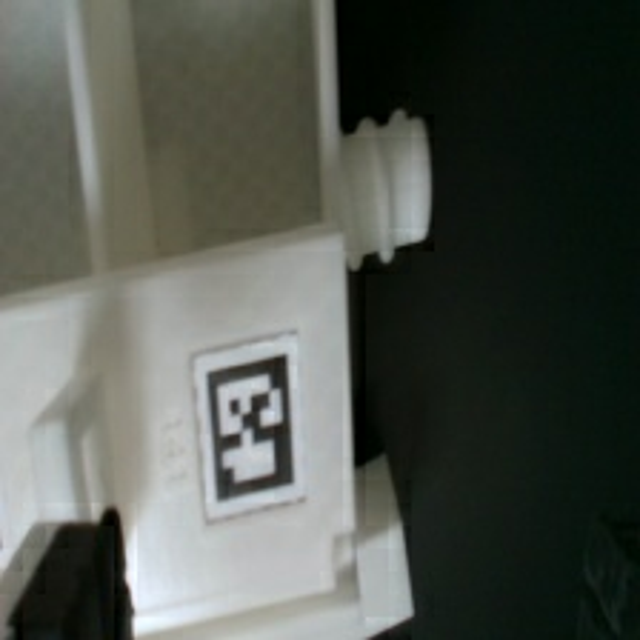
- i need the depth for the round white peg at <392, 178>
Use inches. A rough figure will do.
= 5
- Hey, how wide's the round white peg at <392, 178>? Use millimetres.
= 25
